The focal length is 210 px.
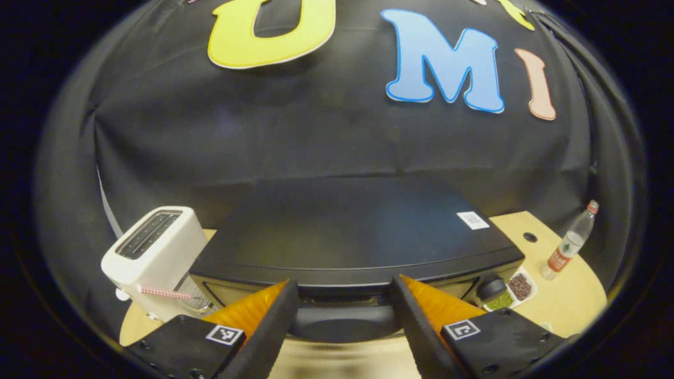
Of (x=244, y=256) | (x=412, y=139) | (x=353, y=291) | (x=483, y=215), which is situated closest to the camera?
(x=353, y=291)

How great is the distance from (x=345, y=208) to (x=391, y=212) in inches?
2.26

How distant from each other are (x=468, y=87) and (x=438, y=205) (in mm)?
378

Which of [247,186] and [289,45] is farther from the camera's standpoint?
[247,186]

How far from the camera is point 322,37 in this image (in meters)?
0.315

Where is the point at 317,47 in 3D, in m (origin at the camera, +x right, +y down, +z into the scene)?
(-0.041, -0.331, 0.327)

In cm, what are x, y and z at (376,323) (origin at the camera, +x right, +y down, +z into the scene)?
(2.9, 11.2, 11.8)

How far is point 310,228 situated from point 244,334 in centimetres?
15.5

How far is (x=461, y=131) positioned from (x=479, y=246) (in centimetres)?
37.5

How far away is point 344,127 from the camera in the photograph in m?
0.414

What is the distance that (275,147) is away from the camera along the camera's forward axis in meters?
0.426

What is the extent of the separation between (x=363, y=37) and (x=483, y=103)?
34.7cm

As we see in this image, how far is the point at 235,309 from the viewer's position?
8.9 cm

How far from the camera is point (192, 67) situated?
31.0 cm

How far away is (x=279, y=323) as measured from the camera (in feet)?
0.293

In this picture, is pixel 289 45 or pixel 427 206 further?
pixel 289 45

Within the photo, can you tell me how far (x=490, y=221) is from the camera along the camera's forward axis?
8.02 inches

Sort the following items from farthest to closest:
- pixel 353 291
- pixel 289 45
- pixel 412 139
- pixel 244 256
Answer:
pixel 412 139
pixel 289 45
pixel 244 256
pixel 353 291

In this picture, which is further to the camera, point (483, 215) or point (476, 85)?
point (476, 85)

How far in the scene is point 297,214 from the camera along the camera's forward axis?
244 millimetres

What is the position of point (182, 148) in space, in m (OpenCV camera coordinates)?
(-0.394, -0.117, 0.407)

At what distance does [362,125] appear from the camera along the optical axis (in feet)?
1.352

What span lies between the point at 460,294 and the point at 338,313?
139mm
